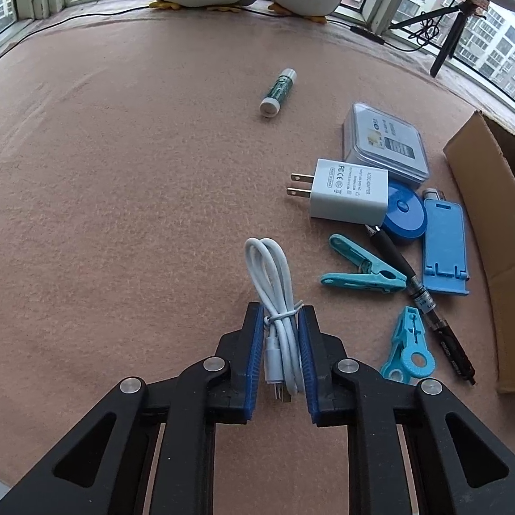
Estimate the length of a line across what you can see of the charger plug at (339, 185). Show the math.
True size ~ 3.8 cm
Opposite edges: (334, 221), (343, 162)
Size in the image = sqrt((343 - 334)**2 + (221 - 162)**2) = 60 px
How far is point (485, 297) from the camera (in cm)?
18.3
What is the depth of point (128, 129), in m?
0.174
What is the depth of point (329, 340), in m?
0.094
